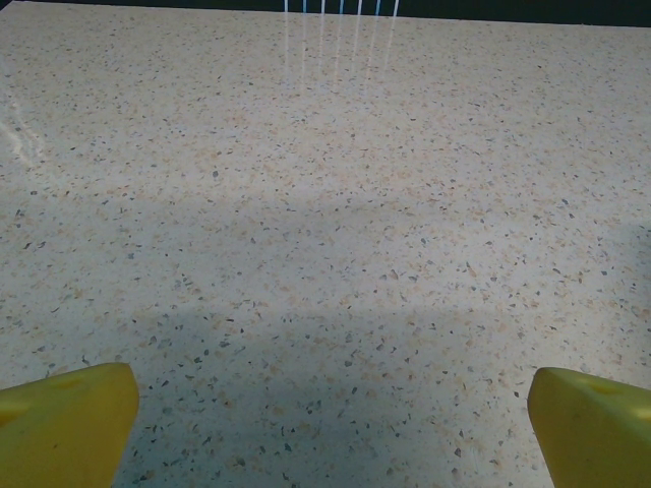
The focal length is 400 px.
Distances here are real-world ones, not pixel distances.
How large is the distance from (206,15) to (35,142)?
21.2cm

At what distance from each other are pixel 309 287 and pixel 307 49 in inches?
9.62

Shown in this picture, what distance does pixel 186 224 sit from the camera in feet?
0.685

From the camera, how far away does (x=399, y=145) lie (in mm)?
263

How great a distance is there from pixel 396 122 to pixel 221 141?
0.122 metres

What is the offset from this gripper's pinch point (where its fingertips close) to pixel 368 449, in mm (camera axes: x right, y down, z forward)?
(15, 42, 52)

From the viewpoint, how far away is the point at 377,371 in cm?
16.4

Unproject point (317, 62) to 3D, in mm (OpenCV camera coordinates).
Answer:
(-6, -150, 328)

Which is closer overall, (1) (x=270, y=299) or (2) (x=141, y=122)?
(1) (x=270, y=299)

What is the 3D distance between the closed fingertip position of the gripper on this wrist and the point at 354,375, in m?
0.073

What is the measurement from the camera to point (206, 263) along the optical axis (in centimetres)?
19.3

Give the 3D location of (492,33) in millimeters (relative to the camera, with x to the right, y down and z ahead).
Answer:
(166, -209, 389)

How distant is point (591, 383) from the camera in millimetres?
79

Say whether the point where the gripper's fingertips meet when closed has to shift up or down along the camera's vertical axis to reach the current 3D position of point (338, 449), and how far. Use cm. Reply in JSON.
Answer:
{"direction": "down", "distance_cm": 4.2}

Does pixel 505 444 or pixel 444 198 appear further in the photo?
pixel 444 198

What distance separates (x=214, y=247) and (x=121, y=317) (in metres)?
0.053

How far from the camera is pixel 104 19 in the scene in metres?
0.354

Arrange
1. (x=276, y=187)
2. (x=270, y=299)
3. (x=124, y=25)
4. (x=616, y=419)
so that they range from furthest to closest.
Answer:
1. (x=124, y=25)
2. (x=276, y=187)
3. (x=270, y=299)
4. (x=616, y=419)

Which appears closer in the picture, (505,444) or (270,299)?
(505,444)

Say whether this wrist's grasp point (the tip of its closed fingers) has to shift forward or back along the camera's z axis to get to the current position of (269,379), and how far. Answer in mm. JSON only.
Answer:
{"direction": "forward", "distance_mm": 66}

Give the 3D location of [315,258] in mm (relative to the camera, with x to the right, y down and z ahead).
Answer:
(-5, 8, 200)

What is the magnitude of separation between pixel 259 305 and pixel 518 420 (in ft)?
0.383

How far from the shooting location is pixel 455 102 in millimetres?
302

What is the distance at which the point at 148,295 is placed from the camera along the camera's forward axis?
180 mm

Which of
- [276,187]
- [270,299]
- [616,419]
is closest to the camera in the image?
[616,419]

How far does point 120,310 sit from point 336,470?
113 millimetres

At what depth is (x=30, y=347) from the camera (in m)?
0.161
